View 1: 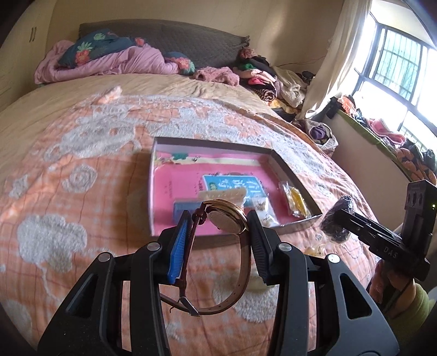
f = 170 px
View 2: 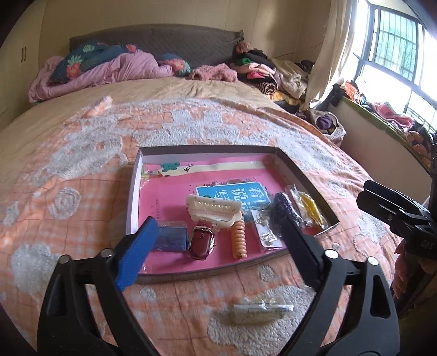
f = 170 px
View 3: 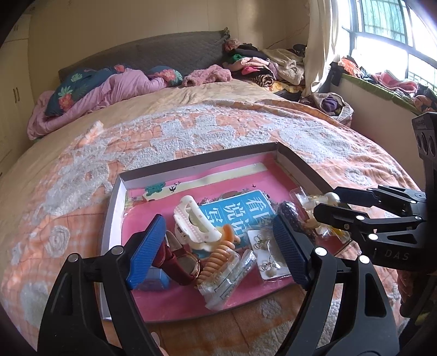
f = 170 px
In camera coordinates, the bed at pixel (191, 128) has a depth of 47 cm.
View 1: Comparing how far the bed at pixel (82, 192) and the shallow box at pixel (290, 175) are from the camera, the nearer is the bed.
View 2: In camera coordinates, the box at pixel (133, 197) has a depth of 21 cm.
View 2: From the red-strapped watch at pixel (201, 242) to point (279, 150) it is 31 cm.
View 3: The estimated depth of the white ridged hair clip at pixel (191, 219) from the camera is 19 cm.
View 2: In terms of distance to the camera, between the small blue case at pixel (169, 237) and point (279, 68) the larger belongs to point (279, 68).
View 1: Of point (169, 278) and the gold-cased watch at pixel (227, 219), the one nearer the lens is point (169, 278).
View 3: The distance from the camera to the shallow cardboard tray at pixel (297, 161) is 27 cm.
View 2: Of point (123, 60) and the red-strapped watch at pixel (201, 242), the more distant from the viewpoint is point (123, 60).
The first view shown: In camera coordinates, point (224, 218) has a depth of 11 cm.
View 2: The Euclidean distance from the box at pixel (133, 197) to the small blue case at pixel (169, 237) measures 8 cm.
